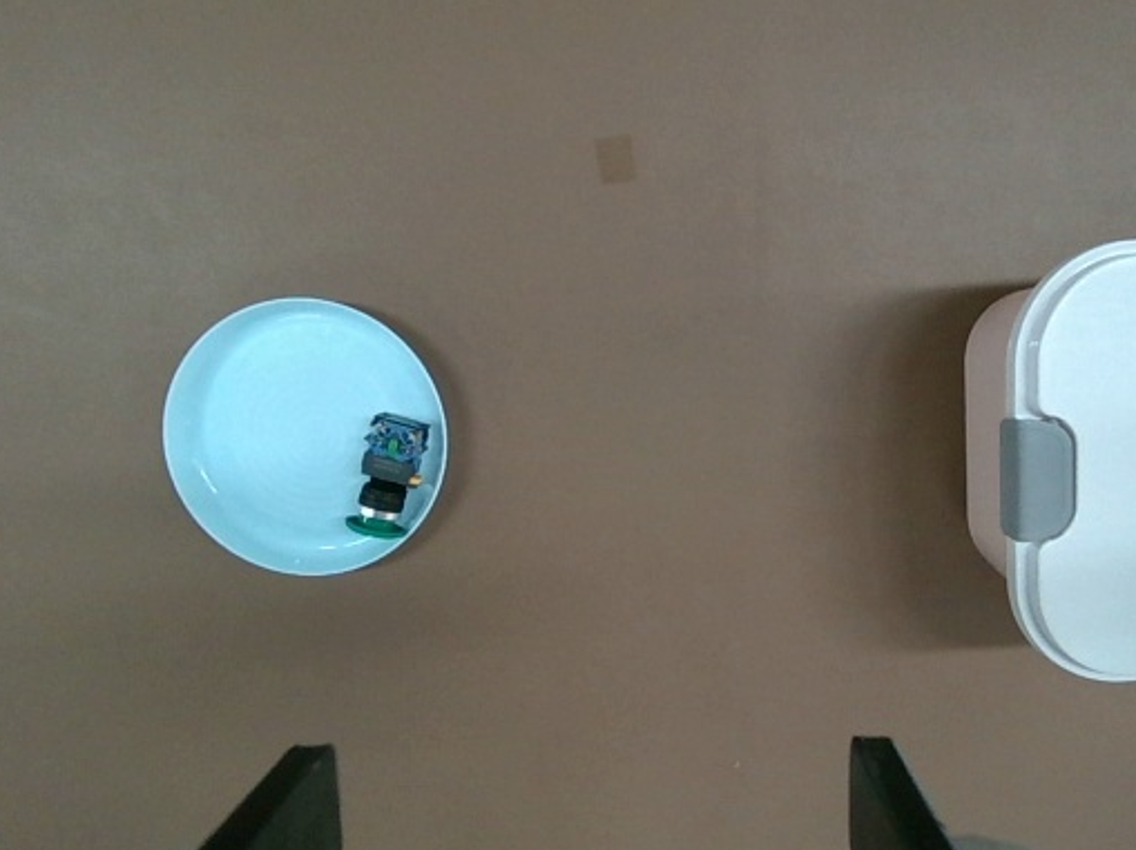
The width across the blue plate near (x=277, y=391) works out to 19 centimeters.
